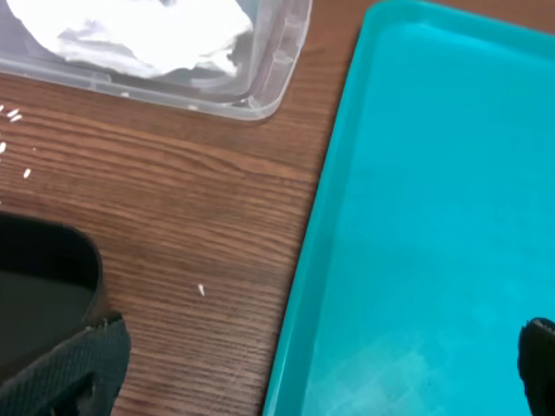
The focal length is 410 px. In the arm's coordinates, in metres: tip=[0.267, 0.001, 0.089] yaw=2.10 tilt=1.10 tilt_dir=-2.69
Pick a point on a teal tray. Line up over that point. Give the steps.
Teal tray: at (522, 201)
Where the gripper would land: (287, 400)
Gap right in the image ≈ 0.143 m
Gap up in the image ≈ 0.121 m
Image right, in the arm's axes = (cos(yaw), sin(yaw)) = (cos(2.10), sin(2.10)) = (-0.505, 0.863)
Image up, in the arm's axes = (-sin(yaw), cos(yaw)) = (-0.863, -0.505)
Move = gap right × image right + gap up × image up = 0.143 × (-0.505, 0.863) + 0.121 × (-0.863, -0.505) = (-0.177, 0.062) m
Target = tip + move = (0.267, 0.001) + (-0.177, 0.062) = (0.090, 0.063) m
Length of the move = √((-0.177)² + 0.062²) = 0.188 m
Lined up to begin with (within 0.02 m)? 0.188 ≥ 0.02, so no
